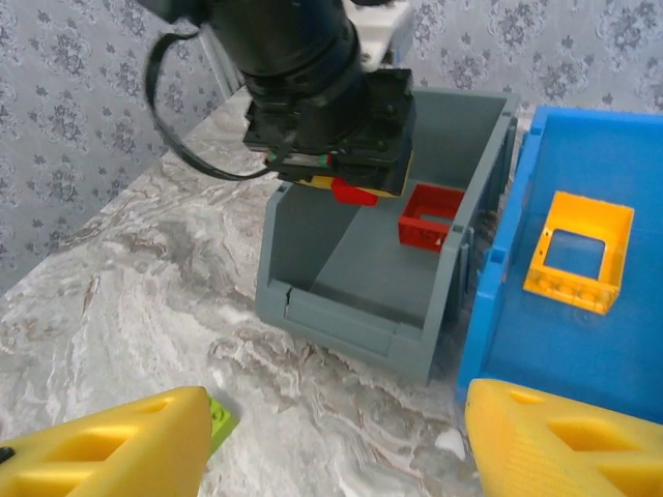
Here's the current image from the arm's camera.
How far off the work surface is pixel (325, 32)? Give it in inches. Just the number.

10.0

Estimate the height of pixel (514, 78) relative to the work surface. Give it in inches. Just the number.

1.2

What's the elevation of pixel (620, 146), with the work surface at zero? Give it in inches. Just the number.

3.5

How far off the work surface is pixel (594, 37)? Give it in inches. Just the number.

3.3

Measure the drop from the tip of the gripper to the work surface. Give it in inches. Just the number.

9.0

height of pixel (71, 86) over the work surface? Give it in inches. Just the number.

5.0

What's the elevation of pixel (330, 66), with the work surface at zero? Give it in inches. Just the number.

9.4

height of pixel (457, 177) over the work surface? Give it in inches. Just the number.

0.8

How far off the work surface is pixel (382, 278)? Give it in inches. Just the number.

0.0

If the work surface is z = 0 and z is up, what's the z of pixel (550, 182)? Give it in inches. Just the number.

1.7

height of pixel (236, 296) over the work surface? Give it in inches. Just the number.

0.0

